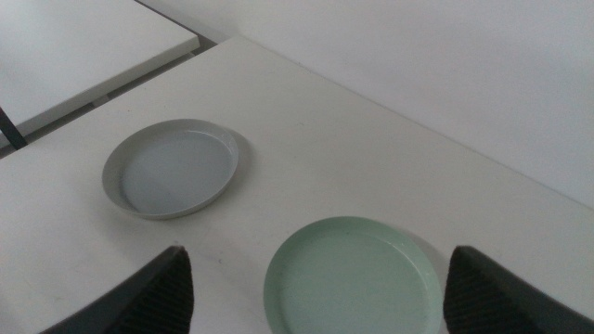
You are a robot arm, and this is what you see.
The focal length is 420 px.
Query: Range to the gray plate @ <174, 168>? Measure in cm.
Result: 61.0 cm
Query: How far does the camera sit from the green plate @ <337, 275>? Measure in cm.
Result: 48.8 cm
